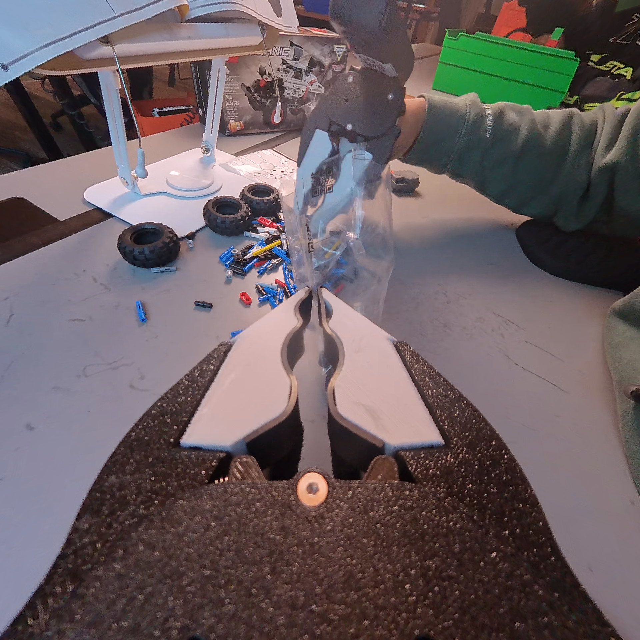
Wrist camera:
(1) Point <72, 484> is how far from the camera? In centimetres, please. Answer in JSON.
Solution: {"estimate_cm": 16.3}
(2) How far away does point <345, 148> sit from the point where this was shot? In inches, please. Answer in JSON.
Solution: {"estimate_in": 11.0}
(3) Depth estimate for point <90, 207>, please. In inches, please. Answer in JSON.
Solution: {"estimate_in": 13.1}
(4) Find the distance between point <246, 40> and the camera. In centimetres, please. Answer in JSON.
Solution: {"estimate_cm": 29.7}
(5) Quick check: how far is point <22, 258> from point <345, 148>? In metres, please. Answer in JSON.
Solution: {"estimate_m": 0.346}
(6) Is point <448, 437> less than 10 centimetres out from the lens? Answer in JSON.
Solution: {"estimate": true}
